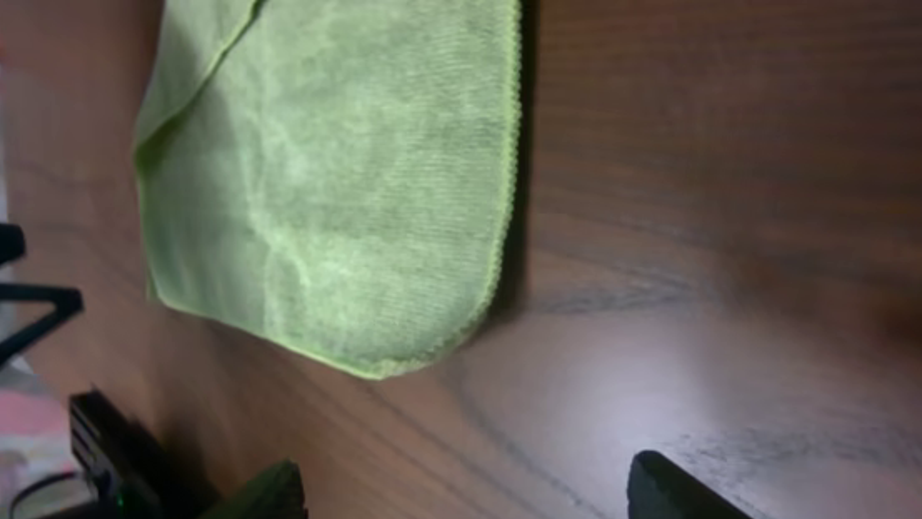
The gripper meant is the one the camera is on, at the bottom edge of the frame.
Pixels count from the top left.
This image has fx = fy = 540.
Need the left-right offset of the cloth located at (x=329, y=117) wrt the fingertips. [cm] Best guess: 5.5cm to the left.
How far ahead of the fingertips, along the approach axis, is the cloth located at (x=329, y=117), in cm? It's 16.9cm.
